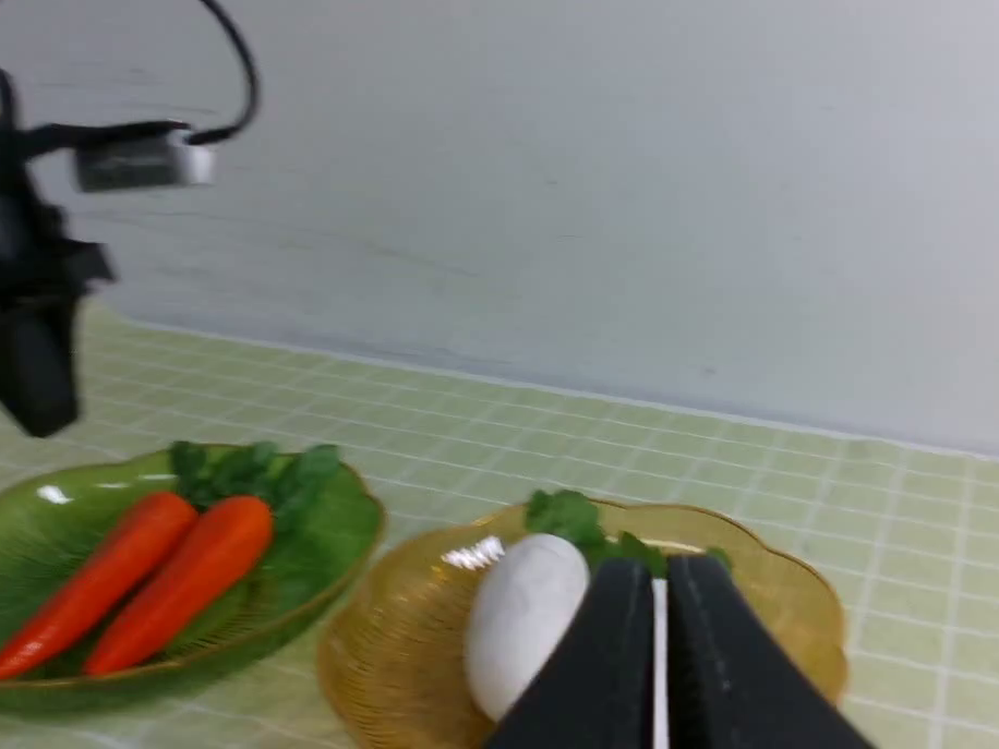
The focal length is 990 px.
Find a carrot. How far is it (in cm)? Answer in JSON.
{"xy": [224, 545], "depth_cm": 55.8}
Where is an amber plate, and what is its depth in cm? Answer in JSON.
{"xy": [394, 636], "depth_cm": 50.2}
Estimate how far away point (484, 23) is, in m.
0.789
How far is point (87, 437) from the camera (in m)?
0.769
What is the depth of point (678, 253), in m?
0.801
